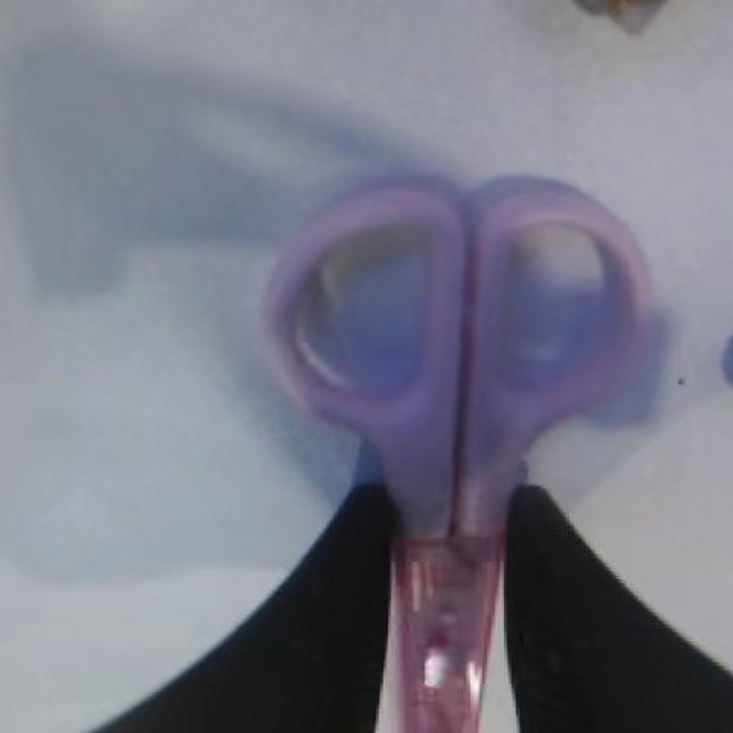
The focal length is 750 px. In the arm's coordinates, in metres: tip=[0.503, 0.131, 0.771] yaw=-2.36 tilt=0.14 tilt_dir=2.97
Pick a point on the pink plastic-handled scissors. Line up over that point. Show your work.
Pink plastic-handled scissors: at (452, 434)
Going straight down, the gripper lands at: (448, 543)
Gap right in the image: about 0.001 m
Gap up in the image: about 0.021 m
Image right, in the arm's axes = (cos(yaw), sin(yaw)) = (cos(-2.36), sin(-2.36)) = (-0.710, -0.704)
Image up, in the arm's axes = (-sin(yaw), cos(yaw)) = (0.704, -0.710)
Move = gap right * image right + gap up * image up = 0.001 * (-0.710, -0.704) + 0.021 * (0.704, -0.710) = (0.014, -0.016) m
Target = tip + move = (0.503, 0.131) + (0.014, -0.016) = (0.517, 0.115) m
Distance to move = sqrt(0.014^2 + (-0.016)^2) = 0.021 m
Already lined up (within 0.02 m)? 0.021 >= 0.02, so no
